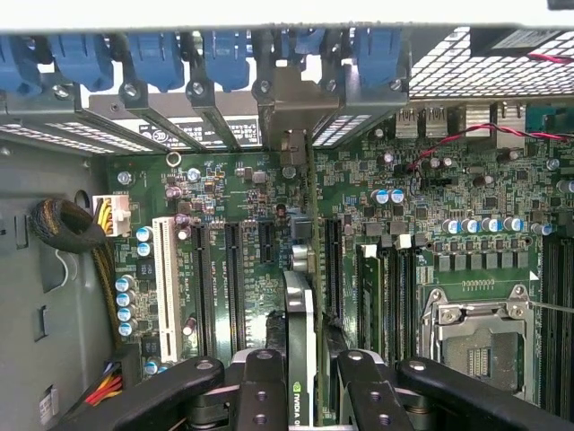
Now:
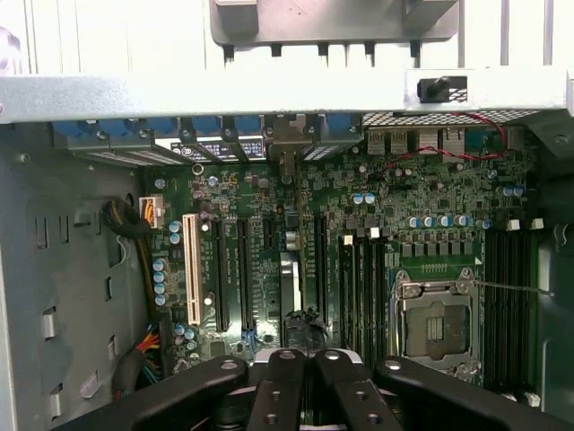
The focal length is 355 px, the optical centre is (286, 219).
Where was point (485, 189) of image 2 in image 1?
[543, 185]
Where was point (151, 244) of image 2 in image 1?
[113, 257]
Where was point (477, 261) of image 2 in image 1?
[532, 276]
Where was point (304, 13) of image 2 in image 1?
out of view
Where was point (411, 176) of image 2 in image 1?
[449, 167]
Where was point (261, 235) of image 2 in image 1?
[256, 244]
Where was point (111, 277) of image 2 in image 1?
[47, 305]
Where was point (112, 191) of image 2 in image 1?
[51, 187]
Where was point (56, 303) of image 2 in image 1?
out of view
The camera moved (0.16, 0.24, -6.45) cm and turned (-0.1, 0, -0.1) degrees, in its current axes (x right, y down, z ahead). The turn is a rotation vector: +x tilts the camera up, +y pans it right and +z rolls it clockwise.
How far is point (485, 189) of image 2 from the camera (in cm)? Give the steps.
Same point in image 1: (543, 185)
Lens distortion: small
Corrected for the turn = (543, 185) rotated by (0.1, 0, 0.1) degrees = (543, 185)
Parallax in x = 543 - 485 = 58 px
Pixels from centre = 543 - 286 = 257 px
Depth = (focal length × move right - pixels from centre × move ahead) / parallax = (355 × 0.16 - 257 × (-6.45)) / 58 = (56.8 - (-1657.65)) / 58 = 1714.45 / 58 = 29.6 cm
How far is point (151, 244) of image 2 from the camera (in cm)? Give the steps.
Same point in image 1: (113, 257)
Lens distortion: small
Corrected for the turn = (113, 257) rotated by (0.1, 0, 0.1) degrees = (113, 256)
Parallax in x = 113 - 151 = -38 px
Pixels from centre = 113 - 286 = -173 px
Depth = (focal length × move right - pixels from centre × move ahead) / parallax = (355 × 0.16 - (-173) × (-6.45)) / (-38) = (56.8 - 1115.85) / (-38) = -1059.05 / (-38) = 27.9 cm
